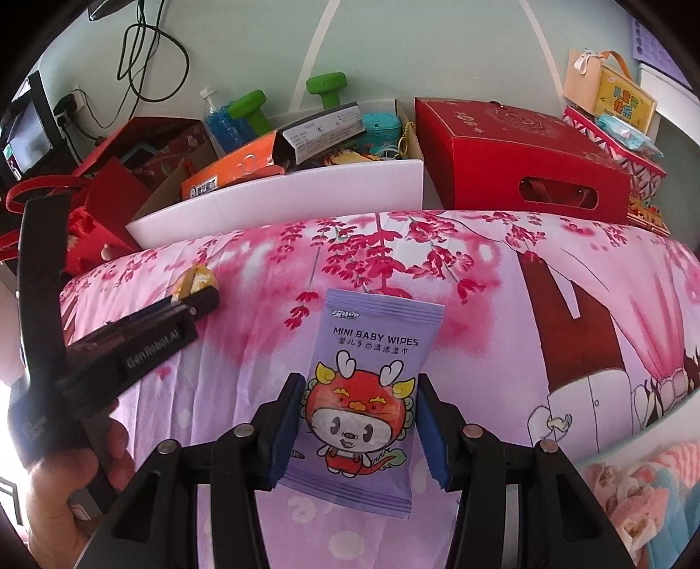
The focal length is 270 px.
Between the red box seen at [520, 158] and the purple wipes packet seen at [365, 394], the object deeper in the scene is the red box.
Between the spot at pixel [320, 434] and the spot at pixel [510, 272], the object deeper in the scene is the spot at pixel [510, 272].
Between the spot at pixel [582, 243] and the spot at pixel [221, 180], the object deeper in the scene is the spot at pixel [221, 180].
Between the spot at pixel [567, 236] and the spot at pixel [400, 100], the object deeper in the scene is the spot at pixel [400, 100].
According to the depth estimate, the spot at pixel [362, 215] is 251 mm from the camera.
